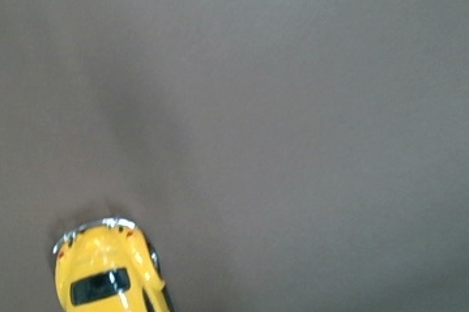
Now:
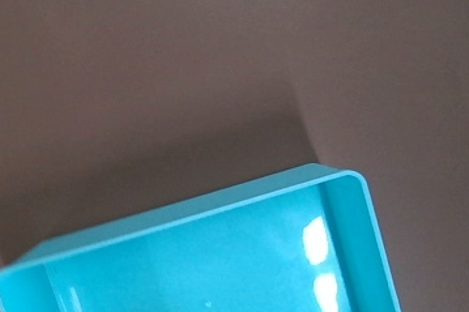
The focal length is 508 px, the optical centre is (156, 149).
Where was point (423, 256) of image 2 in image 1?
out of view
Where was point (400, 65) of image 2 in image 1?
out of view
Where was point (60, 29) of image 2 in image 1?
[40, 116]
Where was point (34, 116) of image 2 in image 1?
[6, 299]
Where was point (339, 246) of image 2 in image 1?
out of view
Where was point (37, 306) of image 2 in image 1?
out of view
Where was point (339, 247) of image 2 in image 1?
out of view
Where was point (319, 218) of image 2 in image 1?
out of view
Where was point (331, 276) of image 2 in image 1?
out of view
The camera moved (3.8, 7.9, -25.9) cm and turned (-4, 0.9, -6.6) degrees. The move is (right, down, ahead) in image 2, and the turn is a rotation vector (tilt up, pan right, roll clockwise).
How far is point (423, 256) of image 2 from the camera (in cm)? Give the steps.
In image 1: out of view, so can't triangulate
Estimated depth ≈ 50.2 cm
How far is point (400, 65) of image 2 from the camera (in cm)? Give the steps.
In image 1: out of view, so can't triangulate
Estimated depth ≈ 47.8 cm
